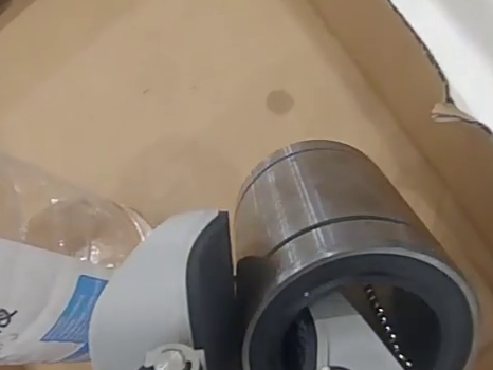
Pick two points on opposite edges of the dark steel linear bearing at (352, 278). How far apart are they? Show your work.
Actual size ≈ 5.1 cm
Opposite edges: (237, 288), (459, 269)
Size in pixels = √((459 − 237)² + (288 − 269)²) = 223 px
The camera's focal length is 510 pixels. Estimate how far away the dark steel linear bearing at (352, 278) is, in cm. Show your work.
Depth = focal length × actual size ÷ size in pixels = 510 × 5.1 ÷ 223 = 11.7 cm
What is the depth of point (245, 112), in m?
0.222
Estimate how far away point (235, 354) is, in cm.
12.1
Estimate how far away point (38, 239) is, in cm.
13.5
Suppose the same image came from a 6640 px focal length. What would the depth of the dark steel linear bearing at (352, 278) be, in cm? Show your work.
Depth = focal length × actual size ÷ size in pixels = 6640 × 5.1 ÷ 223 = 151.9 cm
